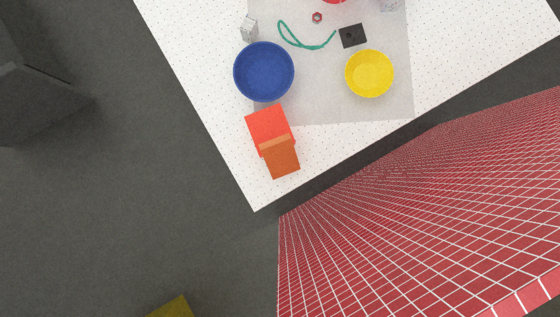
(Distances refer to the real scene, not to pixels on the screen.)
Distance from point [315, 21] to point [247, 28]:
0.19 m
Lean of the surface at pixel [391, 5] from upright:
0 degrees
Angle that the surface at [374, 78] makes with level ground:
0 degrees
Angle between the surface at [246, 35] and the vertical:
0 degrees
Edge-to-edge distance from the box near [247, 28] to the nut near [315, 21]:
0.15 m
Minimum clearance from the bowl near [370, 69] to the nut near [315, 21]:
0.13 m
